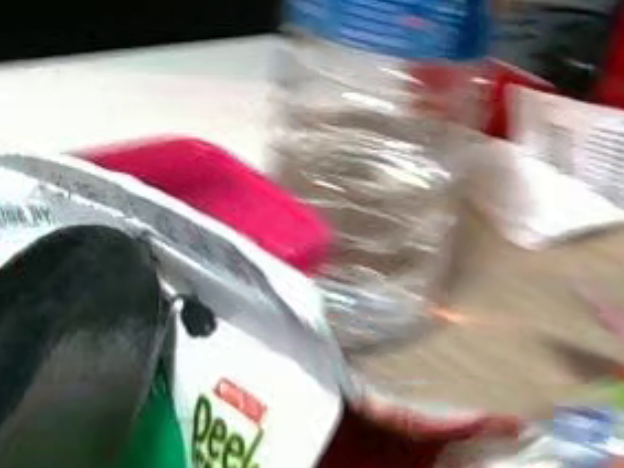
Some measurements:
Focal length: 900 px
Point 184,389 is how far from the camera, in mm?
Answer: About 102 mm from the camera.
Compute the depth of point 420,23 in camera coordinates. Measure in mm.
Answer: 223 mm from the camera.
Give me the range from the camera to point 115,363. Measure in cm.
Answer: I'd say 8.9 cm.
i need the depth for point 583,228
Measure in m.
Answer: 0.347 m, roughly.
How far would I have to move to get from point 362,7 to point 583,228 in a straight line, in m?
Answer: They're about 0.167 m apart.
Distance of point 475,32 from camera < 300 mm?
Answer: Yes.
